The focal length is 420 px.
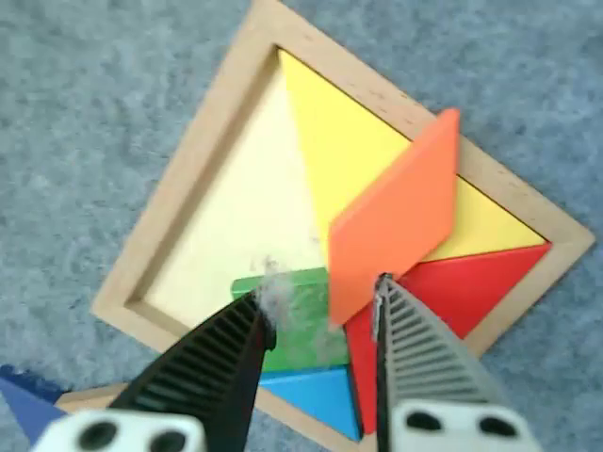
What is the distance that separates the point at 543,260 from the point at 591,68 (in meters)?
0.056

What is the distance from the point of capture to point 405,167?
11.3 centimetres

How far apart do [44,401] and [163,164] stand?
10.8cm

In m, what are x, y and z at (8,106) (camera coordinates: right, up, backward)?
(-0.092, 0.038, -0.134)

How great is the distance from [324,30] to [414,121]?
0.036 m

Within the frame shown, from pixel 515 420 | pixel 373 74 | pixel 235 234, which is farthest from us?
pixel 235 234

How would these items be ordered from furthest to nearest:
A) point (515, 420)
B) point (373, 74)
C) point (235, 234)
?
point (235, 234) > point (373, 74) > point (515, 420)

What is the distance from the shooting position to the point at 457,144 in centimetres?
11.2

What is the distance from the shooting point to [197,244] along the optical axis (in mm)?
143

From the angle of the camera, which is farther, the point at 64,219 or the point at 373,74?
the point at 64,219

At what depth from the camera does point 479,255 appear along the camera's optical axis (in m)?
0.131

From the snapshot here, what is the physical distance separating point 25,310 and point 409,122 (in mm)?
152

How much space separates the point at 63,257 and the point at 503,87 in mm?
153

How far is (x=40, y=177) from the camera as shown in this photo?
141 mm

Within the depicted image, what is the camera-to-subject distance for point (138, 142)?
13.5cm

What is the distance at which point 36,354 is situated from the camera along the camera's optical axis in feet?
0.547

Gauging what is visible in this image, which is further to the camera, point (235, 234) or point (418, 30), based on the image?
point (235, 234)

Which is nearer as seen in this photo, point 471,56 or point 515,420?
point 515,420

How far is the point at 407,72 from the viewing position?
12.3cm

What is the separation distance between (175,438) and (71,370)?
0.397ft

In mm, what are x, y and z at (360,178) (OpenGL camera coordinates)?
(17, 14, -125)

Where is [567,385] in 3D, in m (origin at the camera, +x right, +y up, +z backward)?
(0.097, -0.058, -0.155)

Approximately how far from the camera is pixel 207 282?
0.148m
